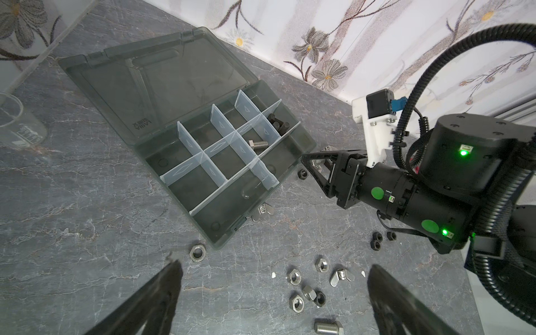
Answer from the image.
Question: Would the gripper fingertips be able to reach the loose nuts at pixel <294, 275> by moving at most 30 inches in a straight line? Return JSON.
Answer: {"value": true}

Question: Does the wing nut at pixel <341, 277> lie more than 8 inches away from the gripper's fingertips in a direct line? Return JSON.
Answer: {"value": true}

